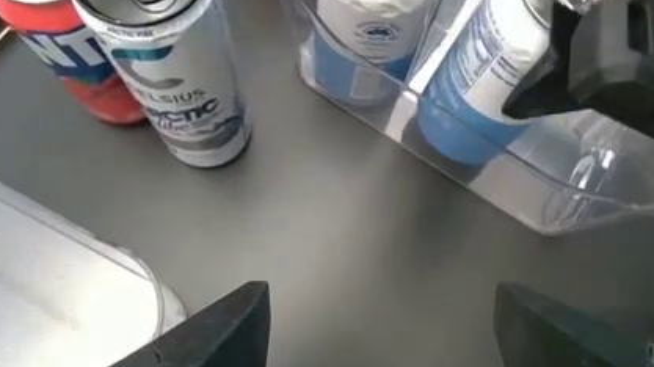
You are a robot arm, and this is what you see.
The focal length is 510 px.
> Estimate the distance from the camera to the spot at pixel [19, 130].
around 34.7 cm
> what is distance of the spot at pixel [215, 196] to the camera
around 34.0 cm
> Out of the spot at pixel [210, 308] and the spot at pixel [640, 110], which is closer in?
the spot at pixel [210, 308]
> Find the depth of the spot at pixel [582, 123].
around 36.5 cm
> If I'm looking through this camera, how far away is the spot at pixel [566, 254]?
around 33.8 cm
